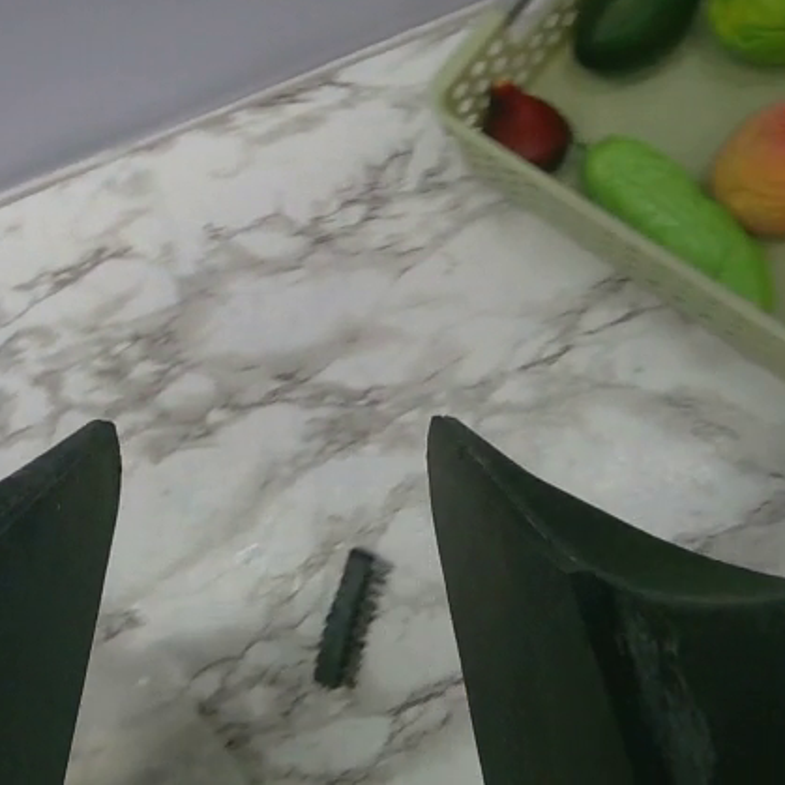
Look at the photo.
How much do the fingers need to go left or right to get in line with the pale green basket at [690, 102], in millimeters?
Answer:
right by 232
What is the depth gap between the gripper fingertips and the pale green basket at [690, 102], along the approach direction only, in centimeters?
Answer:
29.1
